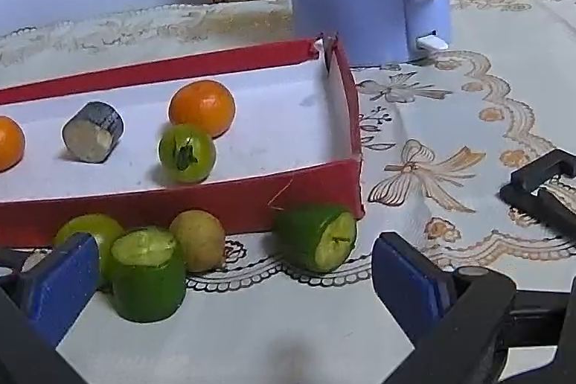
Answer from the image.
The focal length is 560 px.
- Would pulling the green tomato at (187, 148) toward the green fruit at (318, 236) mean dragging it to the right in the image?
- yes
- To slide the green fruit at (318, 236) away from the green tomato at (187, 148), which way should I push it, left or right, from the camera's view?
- right
